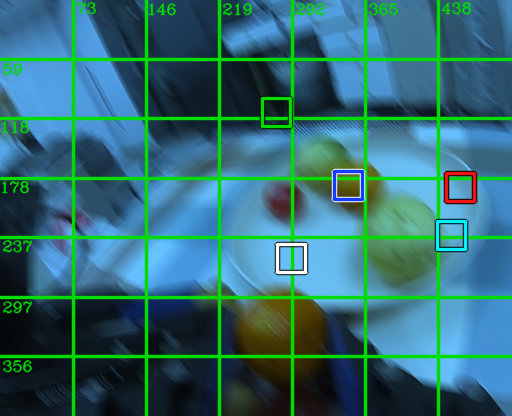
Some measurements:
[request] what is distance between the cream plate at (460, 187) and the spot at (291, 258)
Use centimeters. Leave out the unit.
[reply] 16.2
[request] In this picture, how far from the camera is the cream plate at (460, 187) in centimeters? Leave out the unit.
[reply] 19.9
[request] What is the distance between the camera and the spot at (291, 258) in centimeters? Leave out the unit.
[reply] 23.4
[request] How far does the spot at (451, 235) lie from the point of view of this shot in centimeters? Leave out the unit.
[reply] 18.0
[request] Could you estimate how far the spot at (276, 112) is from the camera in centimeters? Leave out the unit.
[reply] 242.7
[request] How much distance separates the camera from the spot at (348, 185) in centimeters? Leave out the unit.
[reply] 23.3
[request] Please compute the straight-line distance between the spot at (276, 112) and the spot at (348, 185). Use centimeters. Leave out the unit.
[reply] 234.4
